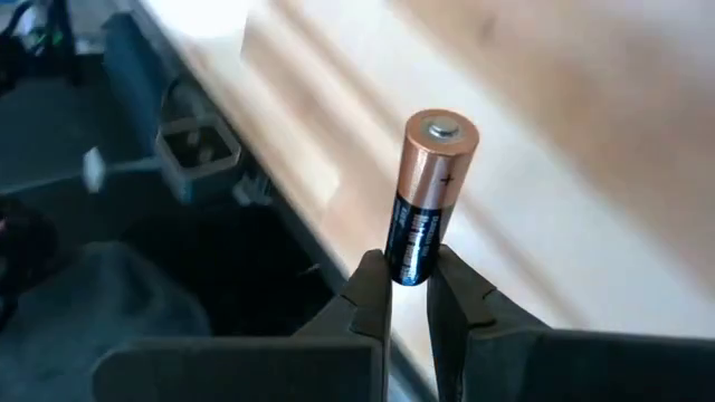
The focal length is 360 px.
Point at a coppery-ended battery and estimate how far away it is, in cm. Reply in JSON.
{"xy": [440, 133], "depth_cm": 7.0}
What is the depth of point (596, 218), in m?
0.118
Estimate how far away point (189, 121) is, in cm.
25.4
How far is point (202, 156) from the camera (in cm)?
24.3
